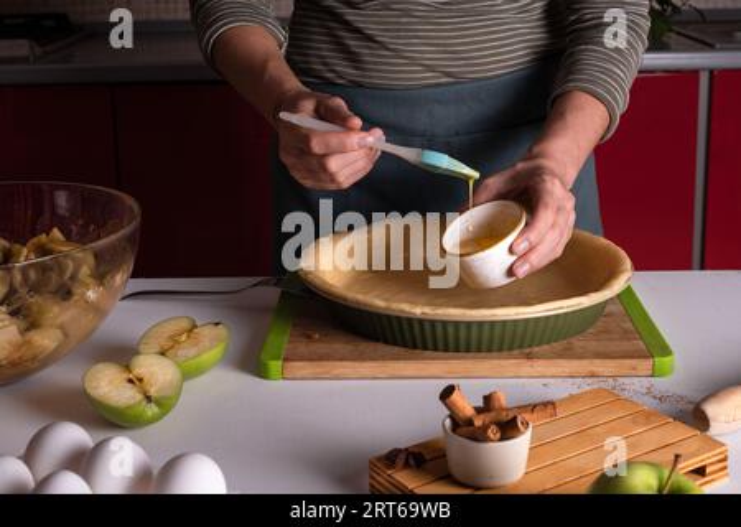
Operator: What's the distance to the green apple at pixel [646, 481] from the camera position?
Robot: roughly 3.7 feet
Operator: Tell me how far into the scene the cinnamon stick at pixel [517, 410] sits, measured from the camera.
Robot: roughly 4.3 feet
Operator: Along the viewing direction, how far away is the green ceramic pie dish at pixel [470, 307]?
Robot: roughly 5.1 feet
Operator: Let me know the depth of the pastry brush at pixel [397, 150].
Robot: roughly 5.1 feet
Operator: How far is the pastry brush at pixel [397, 150] away from the cinnamon stick at pixel [517, 410]?
Robot: roughly 1.1 feet
